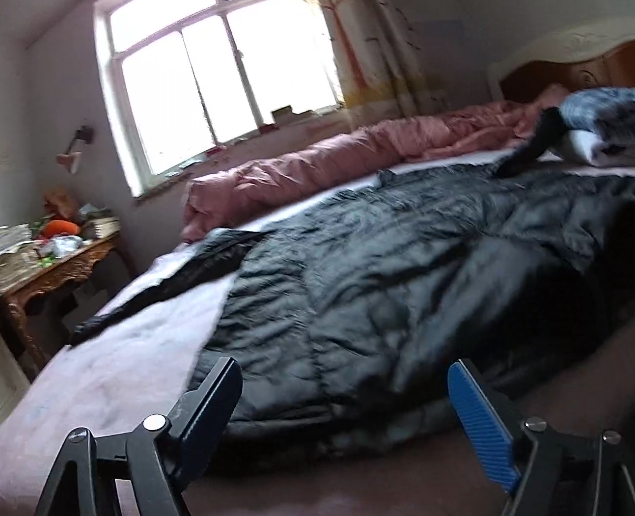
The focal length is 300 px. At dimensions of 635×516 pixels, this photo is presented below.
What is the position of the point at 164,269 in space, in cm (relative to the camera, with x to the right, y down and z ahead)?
(-47.4, 2.9, 85.0)

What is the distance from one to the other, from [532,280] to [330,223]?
404 mm

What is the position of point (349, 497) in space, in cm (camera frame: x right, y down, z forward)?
(1.1, 9.8, 9.5)

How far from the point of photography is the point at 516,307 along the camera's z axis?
12.3 centimetres

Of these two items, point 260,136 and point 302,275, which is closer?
point 302,275

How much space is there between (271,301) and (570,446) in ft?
0.847

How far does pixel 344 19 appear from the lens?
117.7 centimetres

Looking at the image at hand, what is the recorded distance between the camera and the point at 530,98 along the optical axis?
1.153 meters

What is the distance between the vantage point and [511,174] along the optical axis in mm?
494

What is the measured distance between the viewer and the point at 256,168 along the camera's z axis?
4.119 ft

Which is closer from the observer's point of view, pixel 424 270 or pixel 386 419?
pixel 386 419

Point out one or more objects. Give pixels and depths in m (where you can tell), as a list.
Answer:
- bunched pink duvet [345,158]: 1.202 m
- cluttered wooden side table [45,266]
- window [217,69]
- pale pink bed sheet [114,369]: 0.274 m

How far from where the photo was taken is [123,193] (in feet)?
4.730

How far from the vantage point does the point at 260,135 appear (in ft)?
4.791

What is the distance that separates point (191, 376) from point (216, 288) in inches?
10.27

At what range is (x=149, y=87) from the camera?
1450 mm

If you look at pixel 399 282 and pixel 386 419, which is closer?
pixel 386 419

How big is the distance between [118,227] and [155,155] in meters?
0.490
